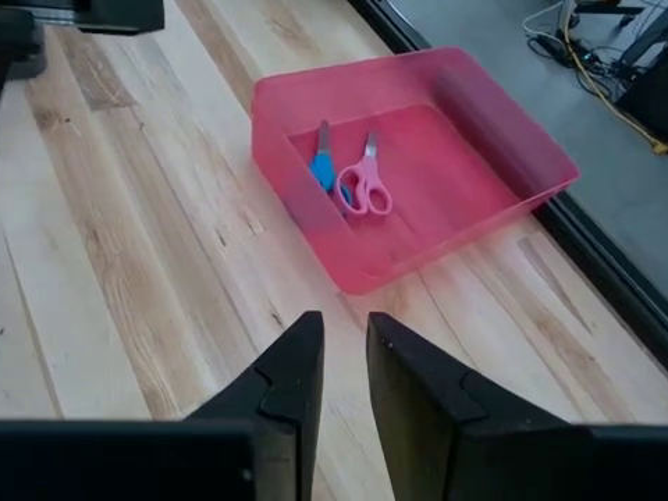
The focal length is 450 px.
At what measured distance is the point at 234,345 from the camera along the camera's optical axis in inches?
12.18

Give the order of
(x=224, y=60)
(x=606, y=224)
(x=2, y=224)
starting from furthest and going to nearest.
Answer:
(x=606, y=224)
(x=224, y=60)
(x=2, y=224)

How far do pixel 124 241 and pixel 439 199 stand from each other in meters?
0.288

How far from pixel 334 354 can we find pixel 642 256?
2127 mm

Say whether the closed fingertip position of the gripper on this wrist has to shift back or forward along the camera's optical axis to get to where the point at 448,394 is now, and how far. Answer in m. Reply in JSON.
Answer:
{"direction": "back", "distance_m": 0.043}

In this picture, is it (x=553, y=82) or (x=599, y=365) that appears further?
(x=553, y=82)

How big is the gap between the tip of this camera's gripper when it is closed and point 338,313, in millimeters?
242

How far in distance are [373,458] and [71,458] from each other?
0.296m

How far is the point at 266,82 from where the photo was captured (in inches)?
14.06

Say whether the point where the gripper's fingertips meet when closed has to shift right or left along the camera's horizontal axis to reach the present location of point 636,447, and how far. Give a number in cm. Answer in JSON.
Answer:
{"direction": "right", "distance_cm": 2.1}

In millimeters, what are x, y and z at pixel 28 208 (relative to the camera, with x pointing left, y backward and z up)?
(221, -311, 31)

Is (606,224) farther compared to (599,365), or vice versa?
(606,224)

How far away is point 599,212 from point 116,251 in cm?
222.0

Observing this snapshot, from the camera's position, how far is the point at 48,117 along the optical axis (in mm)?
357

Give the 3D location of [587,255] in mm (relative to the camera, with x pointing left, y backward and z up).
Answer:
(-243, -450, -5)

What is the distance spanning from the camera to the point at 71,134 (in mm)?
356

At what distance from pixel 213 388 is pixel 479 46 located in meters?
2.715

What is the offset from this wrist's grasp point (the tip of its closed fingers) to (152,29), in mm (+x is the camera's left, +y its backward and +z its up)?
(87, -93, 121)

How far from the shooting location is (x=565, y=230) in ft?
1.508

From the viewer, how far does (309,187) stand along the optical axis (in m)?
0.335

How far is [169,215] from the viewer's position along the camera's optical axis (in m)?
0.346

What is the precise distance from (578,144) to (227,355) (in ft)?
8.101

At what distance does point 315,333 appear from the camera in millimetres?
91

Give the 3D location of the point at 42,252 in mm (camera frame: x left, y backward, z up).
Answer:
(202, -298, -1)

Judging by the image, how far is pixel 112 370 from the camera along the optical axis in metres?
0.274

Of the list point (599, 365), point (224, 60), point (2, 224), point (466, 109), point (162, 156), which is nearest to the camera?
point (2, 224)

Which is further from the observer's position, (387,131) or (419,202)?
(387,131)
